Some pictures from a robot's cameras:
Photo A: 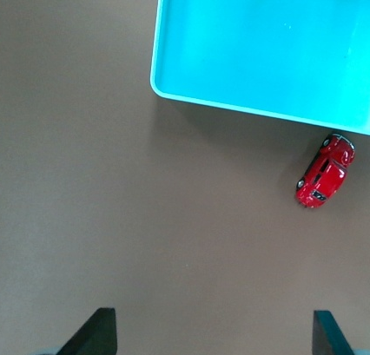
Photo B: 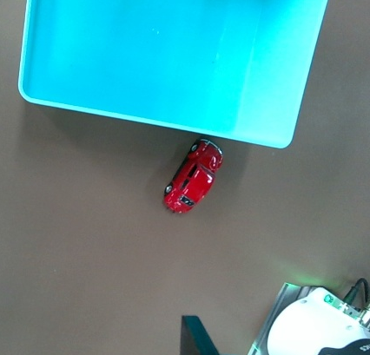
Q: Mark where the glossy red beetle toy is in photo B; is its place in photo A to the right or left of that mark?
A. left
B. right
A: B
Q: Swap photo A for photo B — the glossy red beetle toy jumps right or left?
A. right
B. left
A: B
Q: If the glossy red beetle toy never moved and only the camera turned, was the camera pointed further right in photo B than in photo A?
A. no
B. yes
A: B
